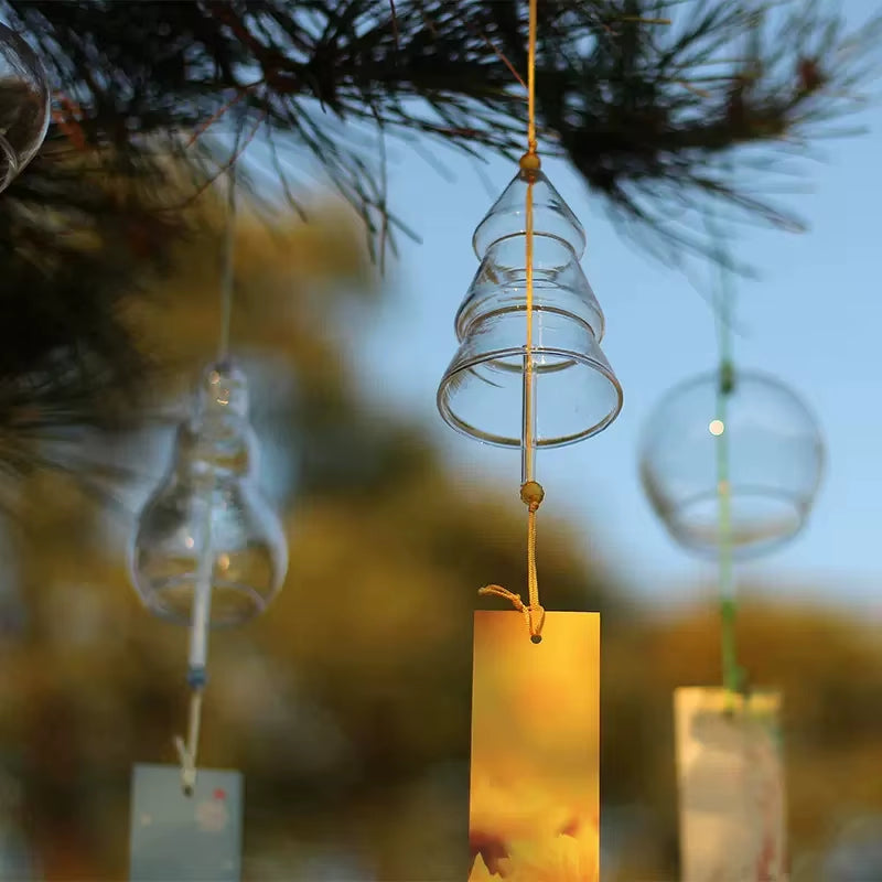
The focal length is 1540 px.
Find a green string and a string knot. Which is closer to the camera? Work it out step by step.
Green string: pixel (725, 492), depth ≈ 71.8 cm
String knot: pixel (522, 608), depth ≈ 54.2 cm
Compare the depths: 54.2 < 71.8
Closer to the camera: string knot
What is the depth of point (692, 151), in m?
0.77
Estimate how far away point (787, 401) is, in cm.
82.0
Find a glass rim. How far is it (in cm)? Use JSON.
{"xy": [511, 440], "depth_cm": 61.9}
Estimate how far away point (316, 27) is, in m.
0.72
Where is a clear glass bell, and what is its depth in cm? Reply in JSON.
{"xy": [555, 330], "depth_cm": 59.2}
